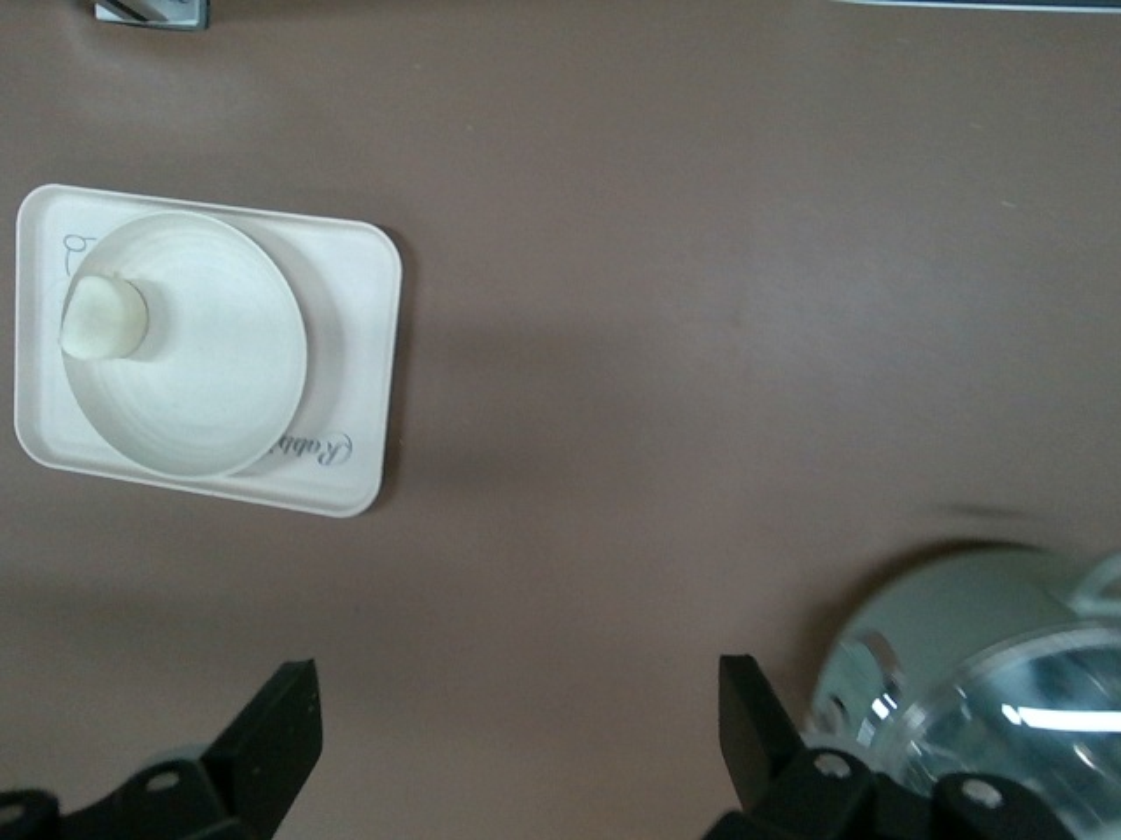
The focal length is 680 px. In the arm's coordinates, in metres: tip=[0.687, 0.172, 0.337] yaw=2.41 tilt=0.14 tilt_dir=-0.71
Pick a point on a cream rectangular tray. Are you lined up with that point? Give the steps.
Cream rectangular tray: at (358, 368)
Where the gripper would land: (611, 449)
Error right in the image ≈ -0.188 m
Error up in the image ≈ 0.061 m
Image right, in the arm's axes = (cos(yaw), sin(yaw)) = (cos(2.41), sin(2.41)) = (-0.744, 0.668)
Image up, in the arm's axes = (-sin(yaw), cos(yaw)) = (-0.668, -0.744)
Move = error right × image right + error up × image up = -0.188 × (-0.744, 0.668) + 0.061 × (-0.668, -0.744) = (0.099, -0.171) m
Target = tip + move = (0.687, 0.172) + (0.099, -0.171) = (0.786, 0.001) m
Distance to move = √(0.099² + (-0.171)²) = 0.198 m
Lined up (within 0.02 m)? 0.198 ≥ 0.02, so no
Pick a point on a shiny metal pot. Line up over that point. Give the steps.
Shiny metal pot: at (979, 683)
Where the gripper would land: (611, 449)
Error right in the image ≈ 0.205 m
Error up in the image ≈ -0.106 m
Image right, in the arm's axes = (cos(yaw), sin(yaw)) = (cos(2.41), sin(2.41)) = (-0.744, 0.668)
Image up, in the arm's axes = (-sin(yaw), cos(yaw)) = (-0.668, -0.744)
Move = error right × image right + error up × image up = 0.205 × (-0.744, 0.668) + (-0.106) × (-0.668, -0.744) = (-0.082, 0.216) m
Target = tip + move = (0.687, 0.172) + (-0.082, 0.216) = (0.605, 0.388) m
Distance to move = √((-0.082)² + 0.216²) = 0.231 m
Already lined up (within 0.02 m)? 0.231 ≥ 0.02, so no
